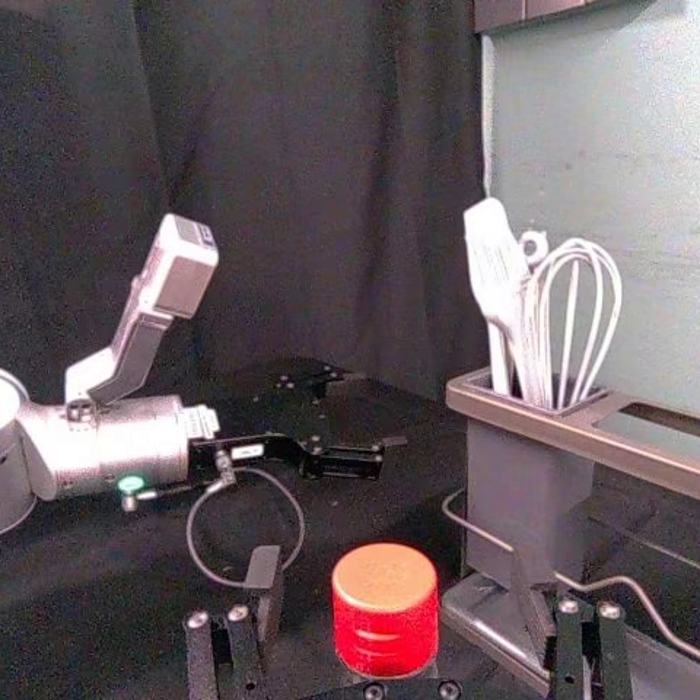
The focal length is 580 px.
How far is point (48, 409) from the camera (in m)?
0.339
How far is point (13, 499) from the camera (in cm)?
33.2
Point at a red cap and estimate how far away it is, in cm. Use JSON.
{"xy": [387, 614], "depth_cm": 14.7}
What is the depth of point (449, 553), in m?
0.441
